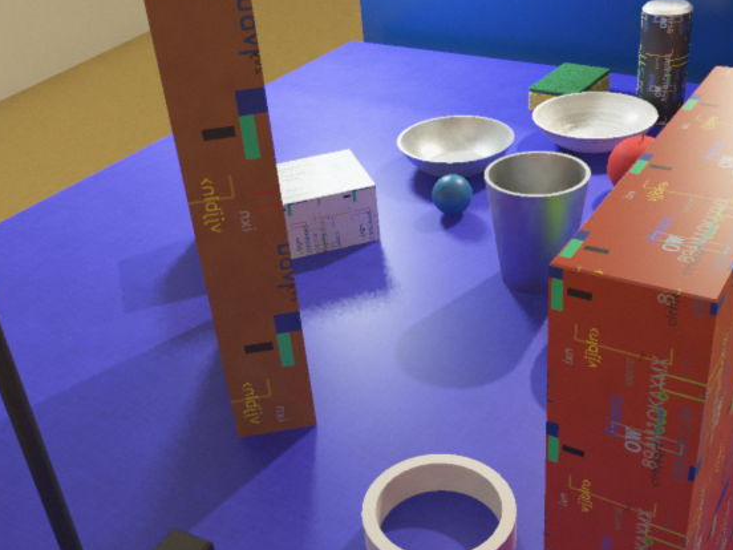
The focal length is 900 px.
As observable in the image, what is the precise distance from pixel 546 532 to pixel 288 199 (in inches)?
20.39

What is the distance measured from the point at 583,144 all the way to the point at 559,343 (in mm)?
687

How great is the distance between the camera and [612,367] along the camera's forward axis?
30.7cm

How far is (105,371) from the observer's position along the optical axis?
0.73m

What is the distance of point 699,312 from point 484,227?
0.60 meters

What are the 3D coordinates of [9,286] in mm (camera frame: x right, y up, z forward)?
(-339, -11, 862)

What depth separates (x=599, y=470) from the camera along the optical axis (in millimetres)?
333

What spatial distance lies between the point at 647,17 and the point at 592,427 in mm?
777

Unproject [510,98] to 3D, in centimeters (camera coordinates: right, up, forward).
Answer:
(18.4, 22.5, 115.6)

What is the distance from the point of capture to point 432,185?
3.166 feet

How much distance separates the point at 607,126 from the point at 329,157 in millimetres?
348

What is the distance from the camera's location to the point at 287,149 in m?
1.08

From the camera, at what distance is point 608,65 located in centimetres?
124.8

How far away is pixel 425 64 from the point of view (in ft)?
4.26

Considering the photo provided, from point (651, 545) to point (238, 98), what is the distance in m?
0.33

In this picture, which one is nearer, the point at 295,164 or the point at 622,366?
the point at 622,366

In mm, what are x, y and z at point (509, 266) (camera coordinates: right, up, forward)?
(121, 7, 765)

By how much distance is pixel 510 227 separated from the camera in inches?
29.01

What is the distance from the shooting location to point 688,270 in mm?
289
